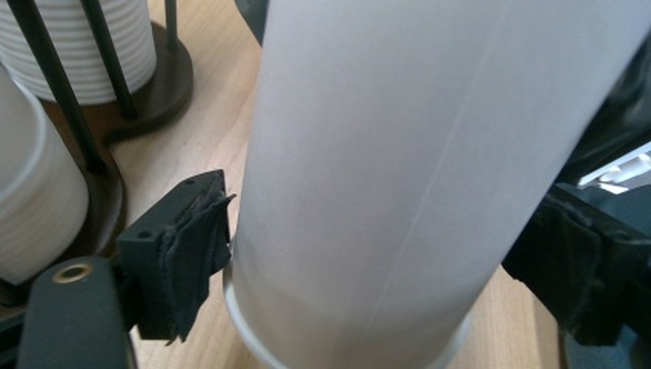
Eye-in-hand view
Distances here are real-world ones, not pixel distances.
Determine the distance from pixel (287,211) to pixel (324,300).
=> Measured point to point, pixel (287,211) and pixel (324,300) are 2.1 centimeters apart.
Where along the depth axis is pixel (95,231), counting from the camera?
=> Pixel (95,231) is at a depth of 15.2 centimeters.
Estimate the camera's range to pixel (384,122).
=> The depth of pixel (384,122) is 5.3 centimeters.
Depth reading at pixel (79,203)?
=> Along the camera's viewing axis, pixel (79,203) is 14.6 centimeters out.
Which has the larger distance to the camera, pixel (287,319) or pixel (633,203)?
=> Of pixel (287,319) and pixel (633,203), the one sitting further away is pixel (633,203).
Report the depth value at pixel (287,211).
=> The camera's distance to pixel (287,211) comes out to 6.8 centimeters.
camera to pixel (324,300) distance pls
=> The camera is separated from pixel (324,300) by 7.2 centimeters.
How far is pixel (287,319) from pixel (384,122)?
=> Taking depth into account, pixel (287,319) and pixel (384,122) are 5.3 centimeters apart.
